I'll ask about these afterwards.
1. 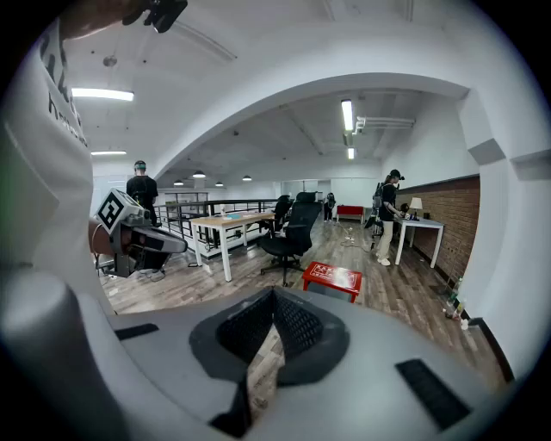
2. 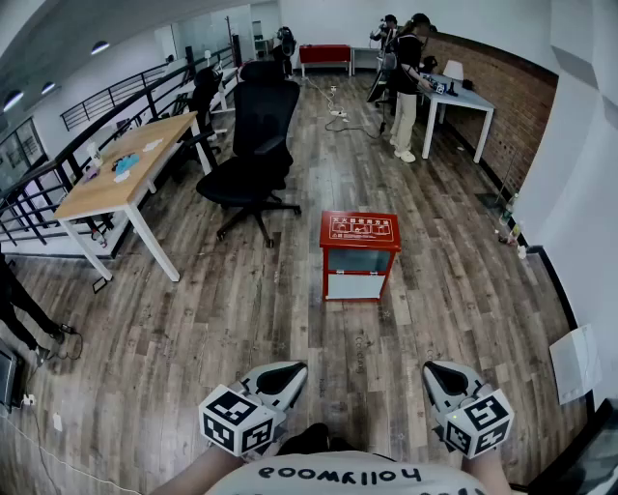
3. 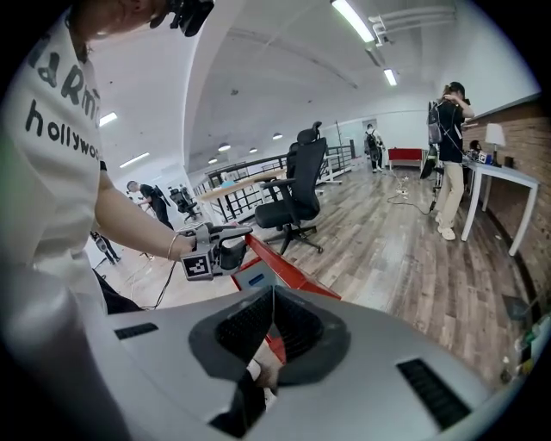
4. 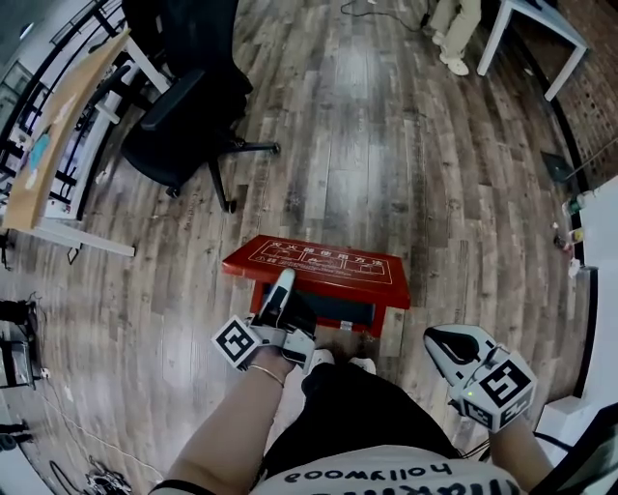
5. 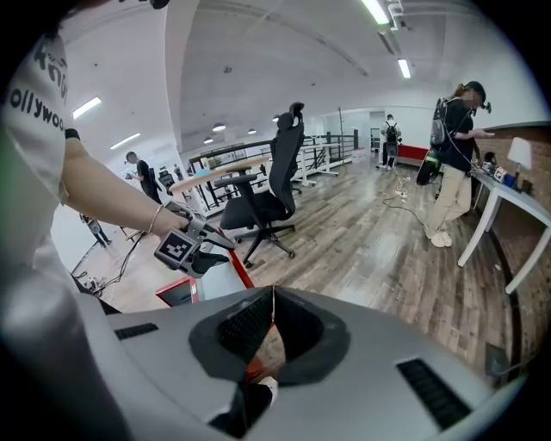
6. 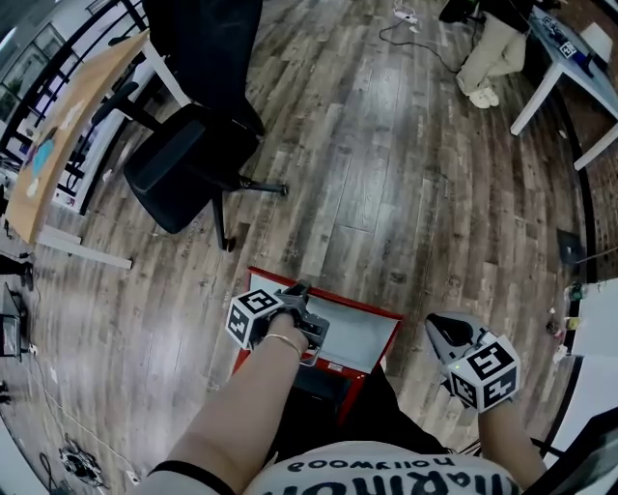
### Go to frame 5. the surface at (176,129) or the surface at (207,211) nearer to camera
That would be the surface at (207,211).

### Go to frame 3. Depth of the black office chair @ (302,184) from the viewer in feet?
About 3.8 ft.

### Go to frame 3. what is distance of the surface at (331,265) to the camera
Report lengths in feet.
I'd estimate 3.3 ft.

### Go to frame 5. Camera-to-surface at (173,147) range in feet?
Roughly 14.2 ft from the viewpoint.

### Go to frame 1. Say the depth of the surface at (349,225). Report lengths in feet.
I'd say 15.9 ft.

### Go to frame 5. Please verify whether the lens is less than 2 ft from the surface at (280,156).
no

